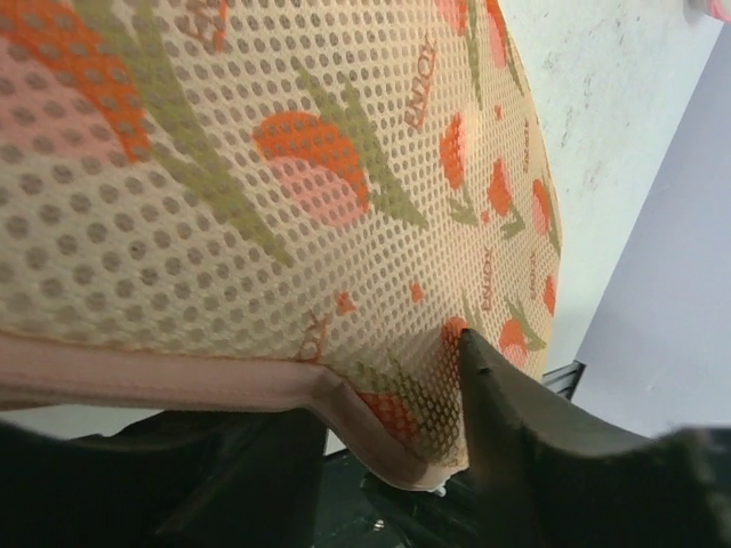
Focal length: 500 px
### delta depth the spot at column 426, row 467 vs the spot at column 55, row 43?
6.2 cm.

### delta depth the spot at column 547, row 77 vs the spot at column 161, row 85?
22.2 cm.

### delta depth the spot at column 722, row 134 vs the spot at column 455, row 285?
47.9 cm.

